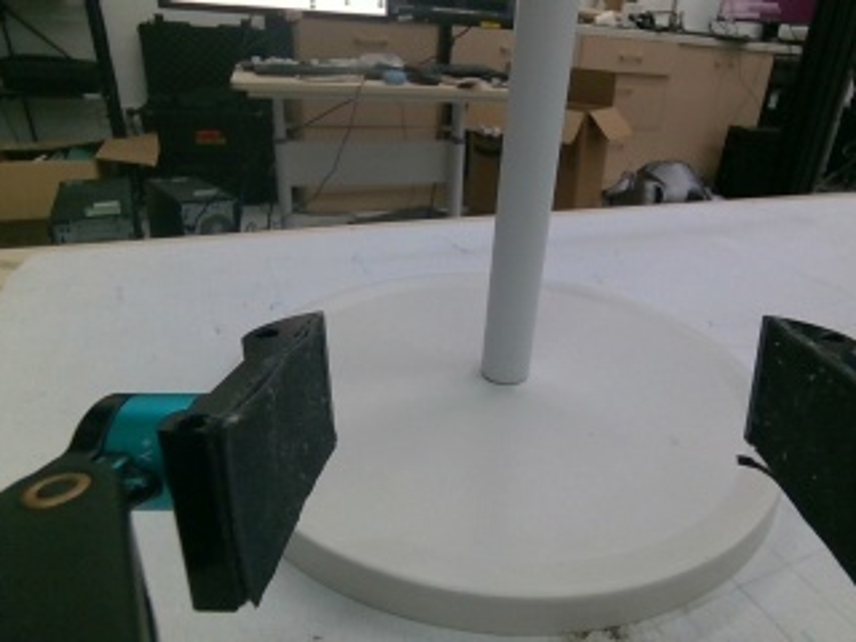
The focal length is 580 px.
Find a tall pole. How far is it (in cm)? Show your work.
Pixel: (514, 287)
Edges: (501, 188), (552, 193)
Span in the image = sqrt((552 - 501)^2 + (193 - 188)^2) = 51 px
Real span: about 1.7 cm
Distance from the camera = focal length * real span / span in the image = 580 * 1.7 / 51 = 19.3 cm
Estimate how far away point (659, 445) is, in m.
0.198
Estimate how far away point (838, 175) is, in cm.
367.0
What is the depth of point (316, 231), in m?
0.414
